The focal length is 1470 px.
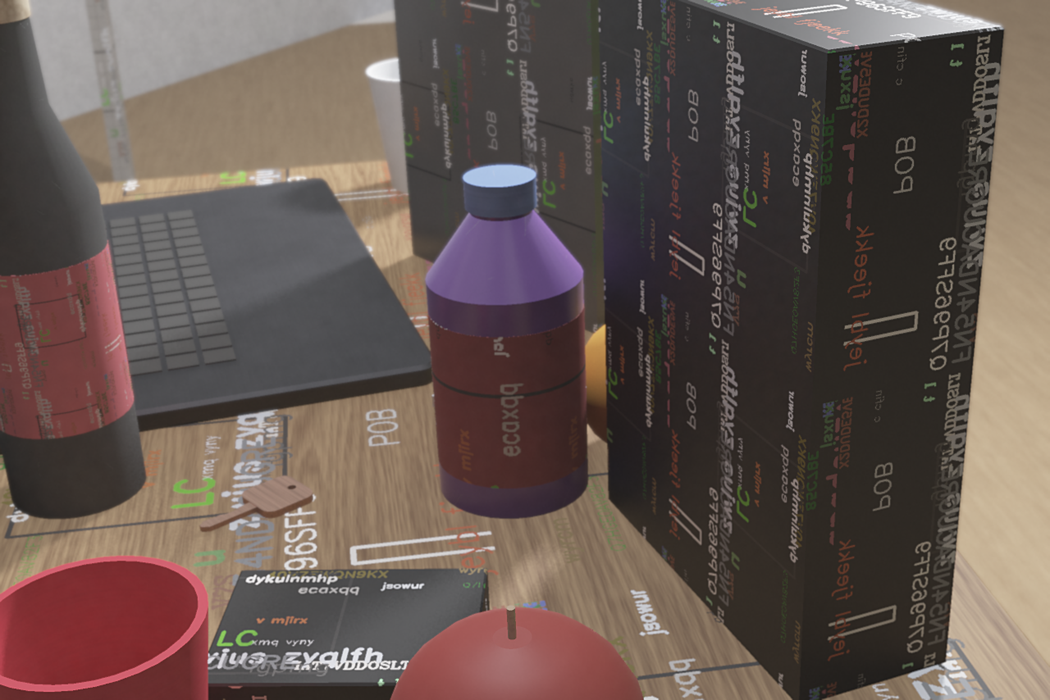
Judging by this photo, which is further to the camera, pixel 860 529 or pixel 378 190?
pixel 378 190

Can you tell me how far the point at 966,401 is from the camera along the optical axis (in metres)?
0.483

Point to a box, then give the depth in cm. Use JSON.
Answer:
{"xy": [334, 629], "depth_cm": 51.2}

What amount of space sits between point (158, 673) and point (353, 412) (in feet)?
1.068

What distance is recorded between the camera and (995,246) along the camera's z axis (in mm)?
2899

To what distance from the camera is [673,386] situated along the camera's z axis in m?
0.555

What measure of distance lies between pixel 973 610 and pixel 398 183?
60.5 centimetres

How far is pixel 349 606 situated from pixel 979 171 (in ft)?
0.854

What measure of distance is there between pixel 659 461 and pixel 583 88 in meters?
0.251

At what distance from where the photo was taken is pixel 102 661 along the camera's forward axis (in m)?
0.470

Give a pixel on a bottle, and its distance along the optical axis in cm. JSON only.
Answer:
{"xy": [508, 355], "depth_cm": 60.0}

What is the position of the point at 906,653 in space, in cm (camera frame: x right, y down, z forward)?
(13.4, 10.7, 51.7)

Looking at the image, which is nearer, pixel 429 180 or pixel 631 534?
pixel 631 534

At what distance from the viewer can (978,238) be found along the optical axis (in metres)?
0.459

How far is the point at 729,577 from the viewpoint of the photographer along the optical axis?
1.772 ft

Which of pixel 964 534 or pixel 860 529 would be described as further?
pixel 964 534

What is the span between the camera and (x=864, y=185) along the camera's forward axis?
0.436 meters

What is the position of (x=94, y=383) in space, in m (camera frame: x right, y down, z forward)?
(-0.185, 0.014, 0.631)

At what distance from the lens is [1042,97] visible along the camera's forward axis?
12.799 ft
